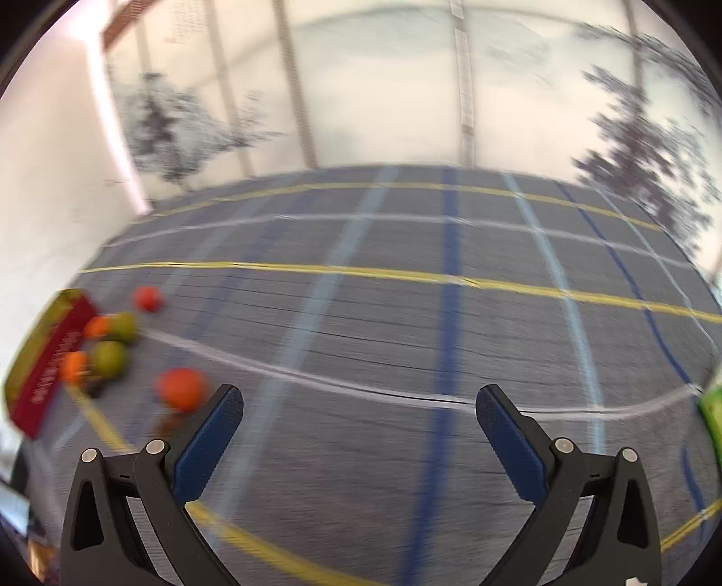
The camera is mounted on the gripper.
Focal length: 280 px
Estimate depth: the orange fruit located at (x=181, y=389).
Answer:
6.0 inches
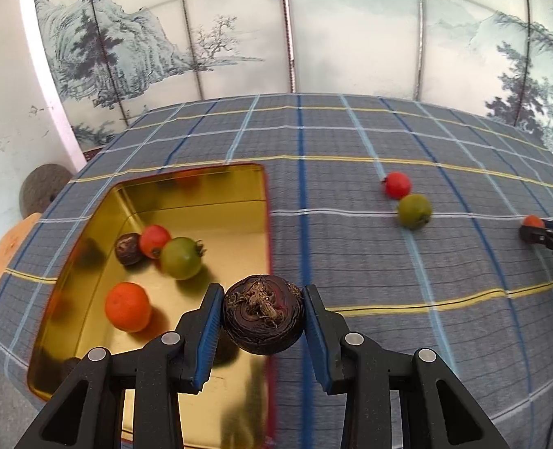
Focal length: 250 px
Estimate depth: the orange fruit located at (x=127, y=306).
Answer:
6.0 inches
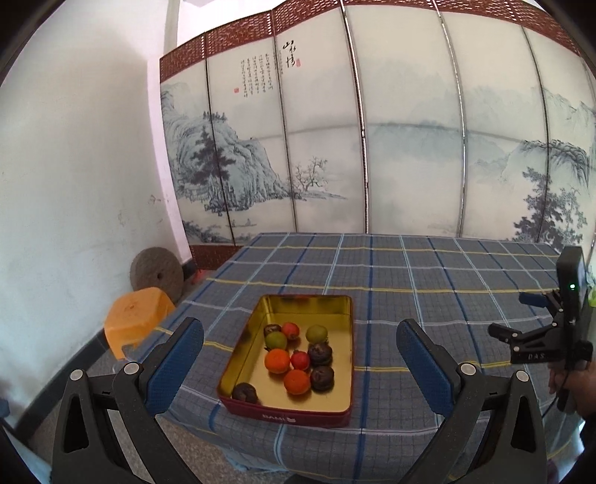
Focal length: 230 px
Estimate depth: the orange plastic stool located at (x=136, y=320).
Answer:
27.4 inches
